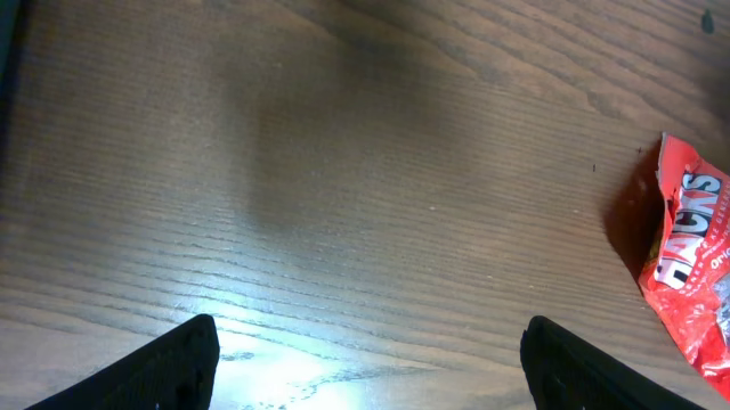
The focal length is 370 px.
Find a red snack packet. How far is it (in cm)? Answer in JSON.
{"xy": [682, 280], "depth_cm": 23.3}
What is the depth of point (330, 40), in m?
0.208
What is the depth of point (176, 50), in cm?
19.2
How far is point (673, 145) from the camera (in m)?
0.251
